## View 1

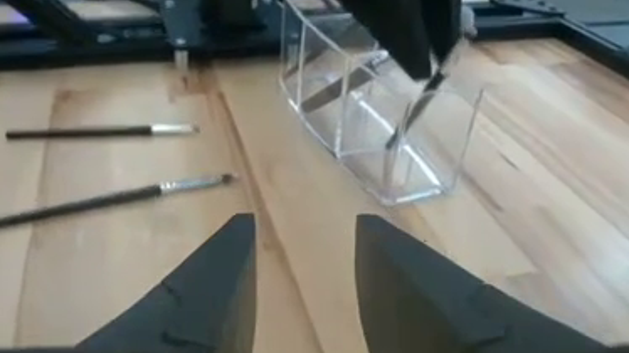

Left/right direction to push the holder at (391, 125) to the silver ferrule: left.
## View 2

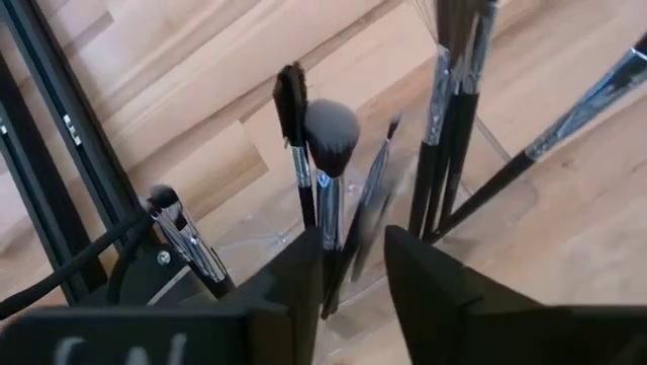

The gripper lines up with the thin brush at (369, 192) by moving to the right.
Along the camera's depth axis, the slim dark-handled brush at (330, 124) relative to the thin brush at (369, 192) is closer.
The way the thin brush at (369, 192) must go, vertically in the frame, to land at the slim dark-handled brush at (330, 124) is up.
